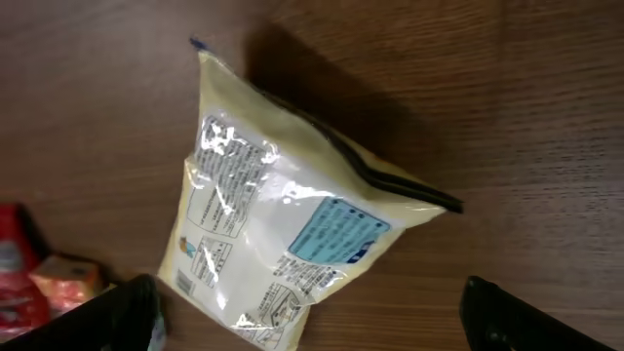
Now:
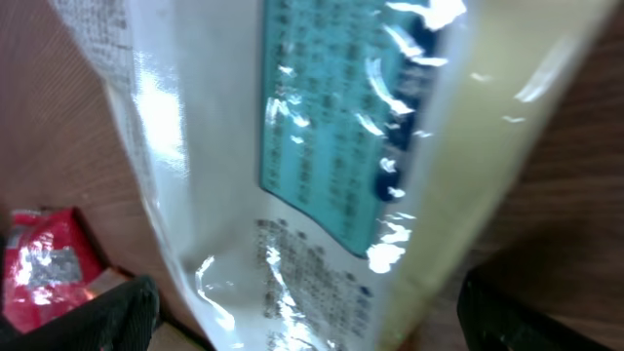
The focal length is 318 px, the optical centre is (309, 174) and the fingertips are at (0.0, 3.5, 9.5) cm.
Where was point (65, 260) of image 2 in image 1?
[7, 253]
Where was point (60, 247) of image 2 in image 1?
[1, 241]
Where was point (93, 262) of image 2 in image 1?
[33, 251]
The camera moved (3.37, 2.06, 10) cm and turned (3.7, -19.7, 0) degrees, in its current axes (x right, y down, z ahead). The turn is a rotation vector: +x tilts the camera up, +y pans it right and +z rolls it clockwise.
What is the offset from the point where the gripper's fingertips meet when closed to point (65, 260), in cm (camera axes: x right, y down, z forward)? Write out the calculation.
Match in image 1: (7, 253)
Lens distortion: small
Without the rotation = (7, 253) rotated by (-3.7, 19.7, 0) degrees = (166, 256)
Parallax in x = 166 - 65 = 101 px
Pixels from centre = 166 - 309 = -143 px
Depth = (focal length * move right - pixels from centre * move ahead) / parallax = (318 * 3.37 - (-143) * 10) / 101 = (1071.66 - (-1430)) / 101 = 2501.66 / 101 = 24.8 cm
Right of the camera ≈ -19.3 cm
Down from the camera ≈ 6.9 cm
From the fingertips = (right, down, depth) - fingertips = (-19.3, 6.9, 24.8) - (0.0, 3.5, 9.5) = (-19.3, 3.4, 15.3) cm
Between the fingers? no
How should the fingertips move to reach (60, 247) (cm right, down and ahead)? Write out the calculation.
Match in image 1: (1, 241)
Lens distortion: small
Without the rotation = (1, 241) rotated by (-3.7, 19.7, 0) degrees = (162, 246)
Parallax in x = 162 - 60 = 102 px
Pixels from centre = 162 - 309 = -147 px
Depth = (focal length * move right - pixels from centre * move ahead) / parallax = (318 * 3.37 - (-147) * 10) / 102 = (1071.66 - (-1470)) / 102 = 2541.66 / 102 = 24.9 cm
Right of the camera ≈ -19.7 cm
Down from the camera ≈ 5.8 cm
From the fingertips = (right, down, depth) - fingertips = (-19.7, 5.8, 24.9) - (0.0, 3.5, 9.5) = (-19.7, 2.3, 15.4) cm
Between the fingers? no
